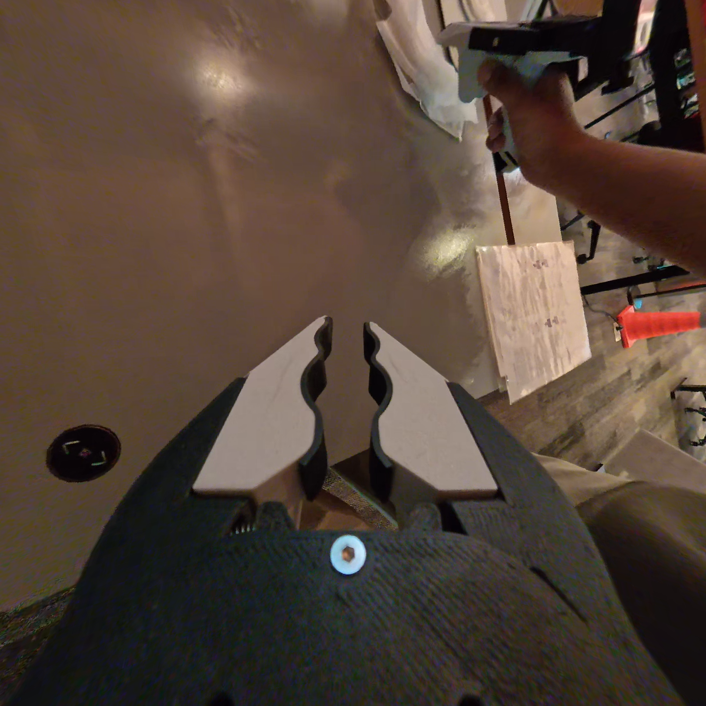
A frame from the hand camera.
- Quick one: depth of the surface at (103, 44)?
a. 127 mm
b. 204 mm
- b
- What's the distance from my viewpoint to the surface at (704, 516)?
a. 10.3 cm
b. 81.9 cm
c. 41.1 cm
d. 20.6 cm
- d
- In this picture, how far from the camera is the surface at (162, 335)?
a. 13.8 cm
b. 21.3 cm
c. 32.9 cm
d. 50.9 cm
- b
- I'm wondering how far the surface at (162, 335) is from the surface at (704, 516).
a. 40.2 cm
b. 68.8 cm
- a
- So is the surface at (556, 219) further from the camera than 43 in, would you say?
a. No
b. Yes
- a
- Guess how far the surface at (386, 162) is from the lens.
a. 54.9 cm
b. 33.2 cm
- b
